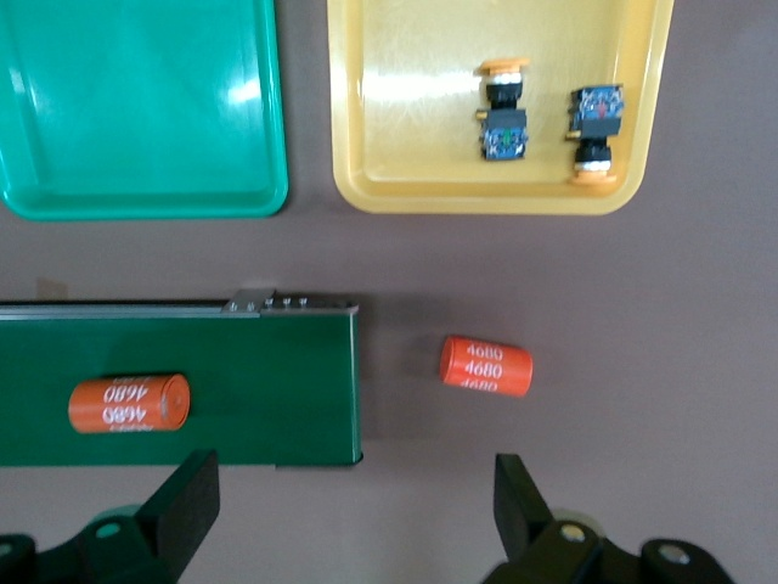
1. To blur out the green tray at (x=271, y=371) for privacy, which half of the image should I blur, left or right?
left
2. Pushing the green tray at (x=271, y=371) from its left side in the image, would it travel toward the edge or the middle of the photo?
the middle
